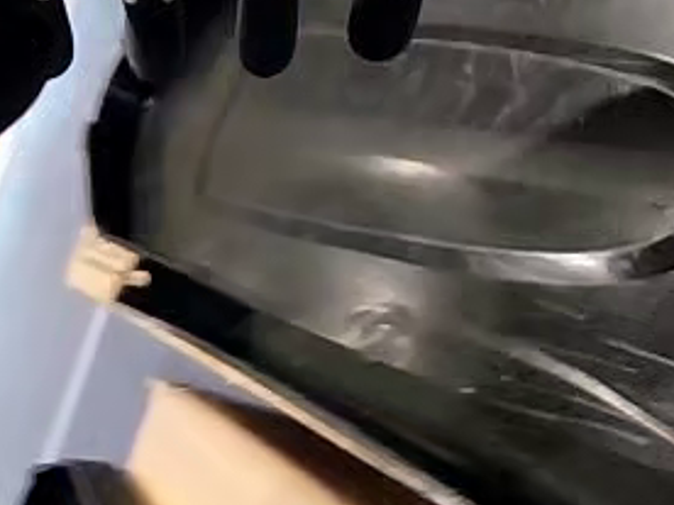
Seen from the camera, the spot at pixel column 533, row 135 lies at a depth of 25.9 centimetres.
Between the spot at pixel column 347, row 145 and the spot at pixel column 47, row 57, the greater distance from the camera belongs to the spot at pixel column 347, row 145.
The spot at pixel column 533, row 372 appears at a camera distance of 23.8 centimetres.
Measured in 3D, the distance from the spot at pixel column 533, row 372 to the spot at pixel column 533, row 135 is 7.6 centimetres.
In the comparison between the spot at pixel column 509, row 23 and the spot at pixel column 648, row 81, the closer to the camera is the spot at pixel column 648, row 81.
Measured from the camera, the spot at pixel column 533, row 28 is 26.7 centimetres away.
